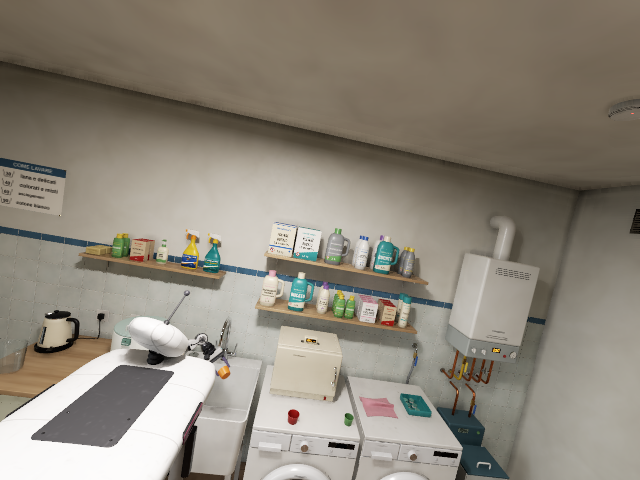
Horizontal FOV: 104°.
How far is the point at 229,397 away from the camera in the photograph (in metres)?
1.812

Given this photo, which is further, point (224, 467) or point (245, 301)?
point (245, 301)

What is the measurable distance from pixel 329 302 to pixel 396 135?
4.176 feet

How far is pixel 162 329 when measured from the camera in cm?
82.8

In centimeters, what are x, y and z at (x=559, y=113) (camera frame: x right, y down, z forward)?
(101.2, -53.4, 106.2)

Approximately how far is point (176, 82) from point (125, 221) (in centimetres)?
101.0

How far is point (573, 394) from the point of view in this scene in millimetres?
1809

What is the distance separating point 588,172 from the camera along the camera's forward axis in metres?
1.624

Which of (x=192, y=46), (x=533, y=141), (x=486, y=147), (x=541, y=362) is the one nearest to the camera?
(x=192, y=46)

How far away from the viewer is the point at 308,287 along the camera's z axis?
1.921m

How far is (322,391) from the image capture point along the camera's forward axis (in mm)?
1593

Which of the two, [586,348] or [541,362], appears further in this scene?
[541,362]

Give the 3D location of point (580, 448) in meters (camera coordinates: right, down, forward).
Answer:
(1.775, 1.421, 1.713)

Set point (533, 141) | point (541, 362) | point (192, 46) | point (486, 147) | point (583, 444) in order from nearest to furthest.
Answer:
point (192, 46) → point (533, 141) → point (486, 147) → point (583, 444) → point (541, 362)

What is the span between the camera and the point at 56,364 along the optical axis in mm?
1502

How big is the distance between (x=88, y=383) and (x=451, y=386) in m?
2.356

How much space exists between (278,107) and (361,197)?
830 millimetres

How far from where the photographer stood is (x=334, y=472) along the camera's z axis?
1.409 metres

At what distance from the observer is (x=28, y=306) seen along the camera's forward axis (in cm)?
178.6

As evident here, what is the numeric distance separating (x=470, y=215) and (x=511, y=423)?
1831 mm

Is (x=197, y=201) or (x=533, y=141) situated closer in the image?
(x=533, y=141)

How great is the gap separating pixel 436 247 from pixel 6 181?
308.7 centimetres

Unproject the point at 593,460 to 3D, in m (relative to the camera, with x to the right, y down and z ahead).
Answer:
(1.779, 1.435, 1.636)
